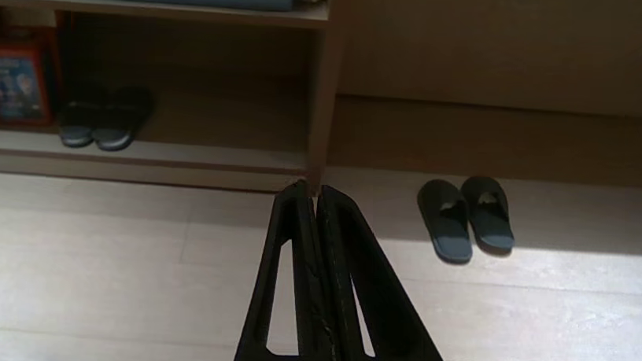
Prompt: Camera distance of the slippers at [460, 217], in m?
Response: 1.22

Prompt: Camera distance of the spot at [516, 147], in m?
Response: 1.52

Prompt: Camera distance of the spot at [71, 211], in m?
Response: 1.09

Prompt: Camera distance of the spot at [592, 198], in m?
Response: 1.36

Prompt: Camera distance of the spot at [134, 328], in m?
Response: 0.87

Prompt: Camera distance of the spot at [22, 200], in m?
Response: 1.09

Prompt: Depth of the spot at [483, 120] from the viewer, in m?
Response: 1.62

